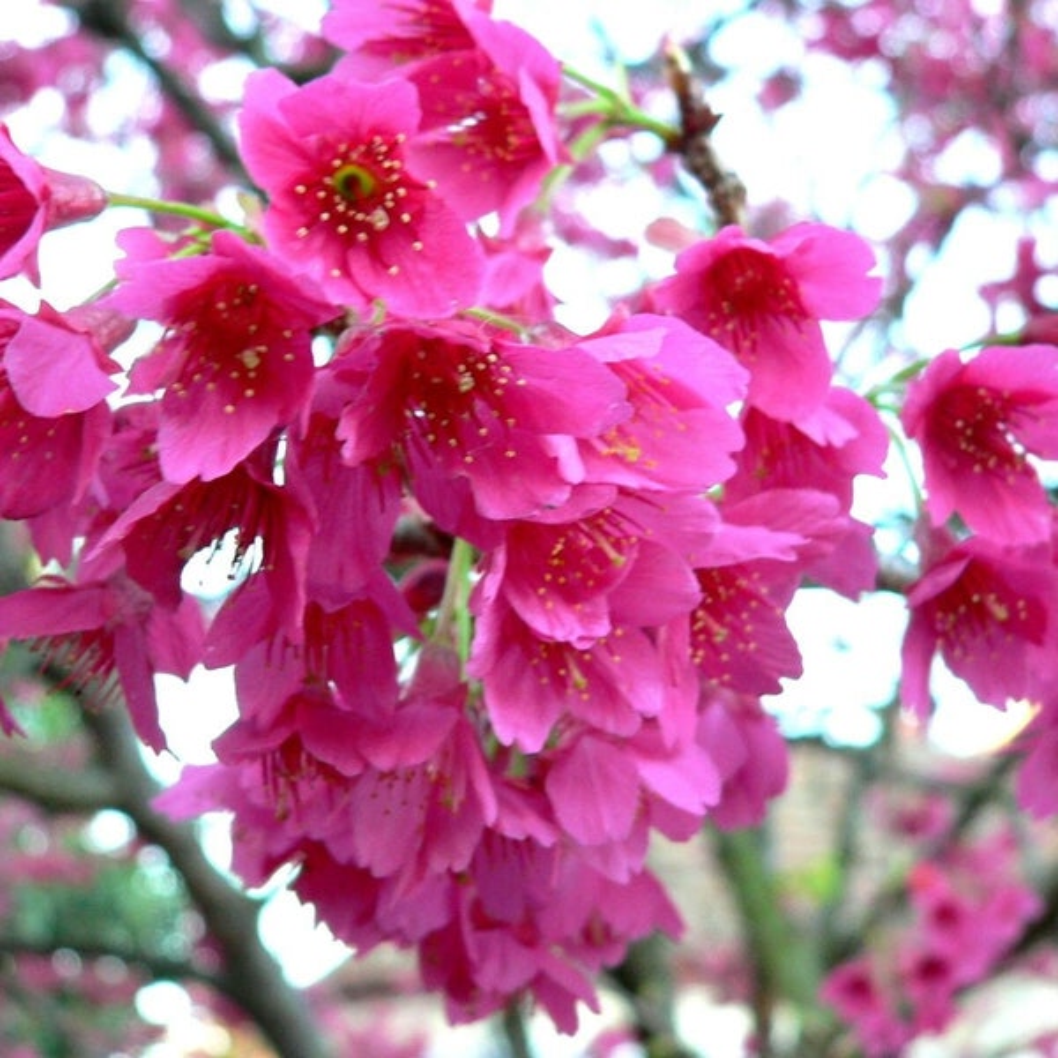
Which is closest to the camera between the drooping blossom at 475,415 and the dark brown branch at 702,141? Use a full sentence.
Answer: In the comparison between the drooping blossom at 475,415 and the dark brown branch at 702,141, the closer to the camera is the drooping blossom.
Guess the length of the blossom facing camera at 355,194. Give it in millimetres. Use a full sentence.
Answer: The length of the blossom facing camera at 355,194 is about 28 mm.
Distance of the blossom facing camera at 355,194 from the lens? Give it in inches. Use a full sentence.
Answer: The estimated depth of the blossom facing camera at 355,194 from the camera is 8.2 in.
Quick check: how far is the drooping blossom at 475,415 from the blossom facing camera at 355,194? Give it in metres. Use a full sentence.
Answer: The drooping blossom at 475,415 and the blossom facing camera at 355,194 sit about 0.026 m from each other.
